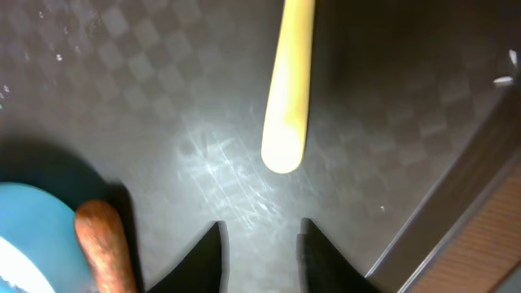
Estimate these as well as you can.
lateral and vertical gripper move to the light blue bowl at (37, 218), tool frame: 5.4 in to the left and 1.4 in down.
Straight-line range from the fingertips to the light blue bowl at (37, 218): 5.9 in.
